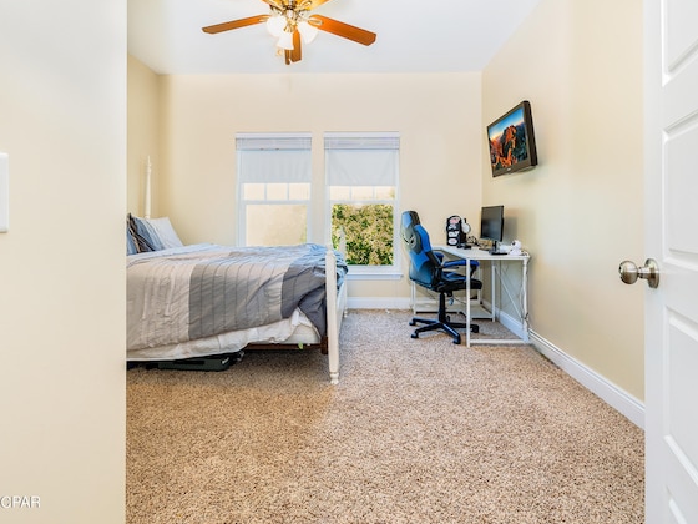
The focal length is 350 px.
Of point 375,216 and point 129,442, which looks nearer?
point 129,442

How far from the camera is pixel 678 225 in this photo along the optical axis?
2.12 ft

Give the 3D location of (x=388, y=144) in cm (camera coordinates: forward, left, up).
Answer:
(415, -47, 142)

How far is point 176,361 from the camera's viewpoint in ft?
8.02

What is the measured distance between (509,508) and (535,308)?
200 cm

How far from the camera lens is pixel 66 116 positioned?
2.07 feet

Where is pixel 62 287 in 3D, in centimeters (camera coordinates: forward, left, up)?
(63, 52, -5)

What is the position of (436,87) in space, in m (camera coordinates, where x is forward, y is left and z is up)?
(4.08, -1.04, 2.06)

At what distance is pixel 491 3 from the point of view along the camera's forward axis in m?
2.80

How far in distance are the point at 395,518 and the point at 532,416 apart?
1049mm

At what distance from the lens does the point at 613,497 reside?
1284 mm

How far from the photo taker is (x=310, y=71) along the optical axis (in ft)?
13.2

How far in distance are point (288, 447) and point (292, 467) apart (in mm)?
137

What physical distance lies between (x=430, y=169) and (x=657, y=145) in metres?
3.56

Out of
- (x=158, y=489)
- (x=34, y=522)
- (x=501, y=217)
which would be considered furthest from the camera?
(x=501, y=217)

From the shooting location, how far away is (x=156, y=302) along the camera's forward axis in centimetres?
220

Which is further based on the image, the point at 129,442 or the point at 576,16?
the point at 576,16

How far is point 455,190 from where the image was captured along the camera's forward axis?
13.6 feet

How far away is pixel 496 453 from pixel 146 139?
4.39 metres

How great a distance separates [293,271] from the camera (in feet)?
7.10

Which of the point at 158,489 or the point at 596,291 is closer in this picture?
the point at 158,489

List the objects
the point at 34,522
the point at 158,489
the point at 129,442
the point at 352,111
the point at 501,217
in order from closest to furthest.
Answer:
the point at 34,522
the point at 158,489
the point at 129,442
the point at 501,217
the point at 352,111

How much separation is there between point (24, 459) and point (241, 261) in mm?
1814
